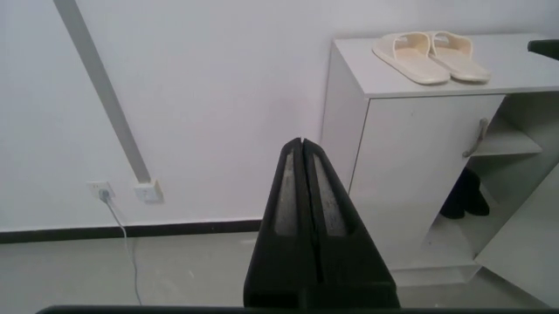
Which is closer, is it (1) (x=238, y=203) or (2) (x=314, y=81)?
(2) (x=314, y=81)

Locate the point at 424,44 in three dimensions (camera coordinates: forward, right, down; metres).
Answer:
(0.460, 0.239, -0.190)

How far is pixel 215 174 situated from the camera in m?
0.788

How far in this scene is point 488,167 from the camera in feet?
2.282

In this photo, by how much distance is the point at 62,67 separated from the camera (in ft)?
1.872

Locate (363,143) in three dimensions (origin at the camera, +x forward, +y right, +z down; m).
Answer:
(0.441, 0.133, -0.028)

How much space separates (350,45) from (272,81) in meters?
0.180

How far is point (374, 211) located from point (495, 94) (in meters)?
0.281

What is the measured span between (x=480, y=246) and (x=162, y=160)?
0.862 meters

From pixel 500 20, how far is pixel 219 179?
0.746 metres

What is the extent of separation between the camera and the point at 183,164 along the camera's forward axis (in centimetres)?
75.4

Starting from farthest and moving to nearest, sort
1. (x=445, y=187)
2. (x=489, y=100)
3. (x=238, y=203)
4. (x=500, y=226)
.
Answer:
(x=238, y=203), (x=500, y=226), (x=445, y=187), (x=489, y=100)

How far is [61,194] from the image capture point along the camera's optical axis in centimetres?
79.5

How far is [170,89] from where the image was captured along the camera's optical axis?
0.619 metres

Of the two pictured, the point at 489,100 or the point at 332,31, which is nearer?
the point at 489,100

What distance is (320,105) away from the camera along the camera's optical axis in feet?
2.195

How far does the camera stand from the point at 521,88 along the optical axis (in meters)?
0.413
